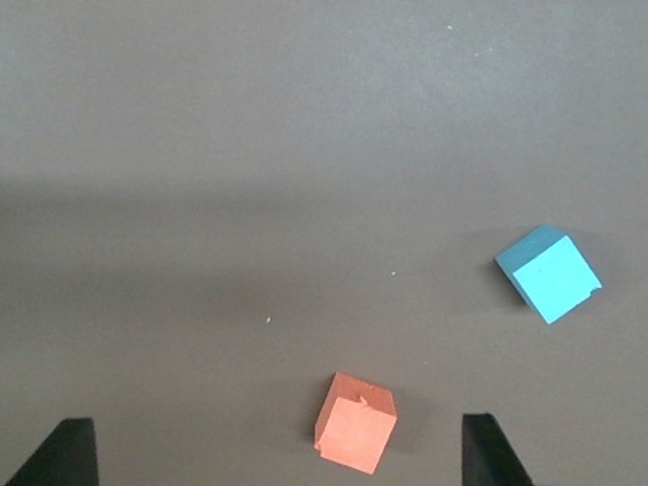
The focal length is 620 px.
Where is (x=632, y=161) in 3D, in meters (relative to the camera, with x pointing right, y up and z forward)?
(0.295, 0.078, 0.589)

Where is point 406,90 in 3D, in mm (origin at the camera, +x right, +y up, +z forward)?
(77, 143, 577)

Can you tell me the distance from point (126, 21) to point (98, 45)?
35 mm

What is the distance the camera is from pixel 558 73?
0.572 m

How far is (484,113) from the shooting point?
1.906 feet

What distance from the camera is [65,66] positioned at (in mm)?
576

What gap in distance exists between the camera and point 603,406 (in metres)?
0.640

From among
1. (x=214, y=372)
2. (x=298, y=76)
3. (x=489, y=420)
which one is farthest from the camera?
(x=214, y=372)

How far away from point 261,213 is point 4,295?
0.894 feet

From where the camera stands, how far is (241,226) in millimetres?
606

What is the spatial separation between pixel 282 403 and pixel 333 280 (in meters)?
0.138

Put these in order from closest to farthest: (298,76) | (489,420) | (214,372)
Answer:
(489,420), (298,76), (214,372)

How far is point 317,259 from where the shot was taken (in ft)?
2.008

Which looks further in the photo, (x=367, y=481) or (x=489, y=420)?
(x=367, y=481)

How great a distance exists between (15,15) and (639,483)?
2.541 ft

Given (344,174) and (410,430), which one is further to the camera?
(410,430)

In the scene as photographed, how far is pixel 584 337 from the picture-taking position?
2.052ft

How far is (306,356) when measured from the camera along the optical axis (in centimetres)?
63.3

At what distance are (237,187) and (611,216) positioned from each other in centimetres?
36.3

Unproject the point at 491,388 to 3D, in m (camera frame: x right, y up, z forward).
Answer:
(0.168, -0.145, 0.638)

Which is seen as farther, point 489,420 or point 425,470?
point 425,470

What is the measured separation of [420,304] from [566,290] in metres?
0.138

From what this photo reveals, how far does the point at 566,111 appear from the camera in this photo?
1.902 feet
